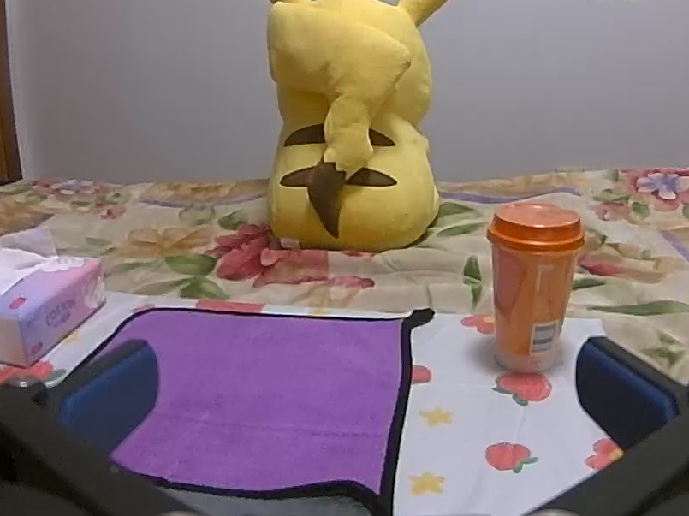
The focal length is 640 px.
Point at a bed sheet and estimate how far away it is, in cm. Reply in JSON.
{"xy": [678, 276], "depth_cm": 73.2}
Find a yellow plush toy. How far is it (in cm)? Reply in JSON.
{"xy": [350, 64], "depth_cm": 79.3}
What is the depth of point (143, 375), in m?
0.116
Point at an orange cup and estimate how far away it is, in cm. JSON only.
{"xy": [536, 241], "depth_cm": 48.8}
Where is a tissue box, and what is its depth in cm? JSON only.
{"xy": [13, 327], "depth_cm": 50.4}
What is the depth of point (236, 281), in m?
0.781
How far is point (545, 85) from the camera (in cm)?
178.7
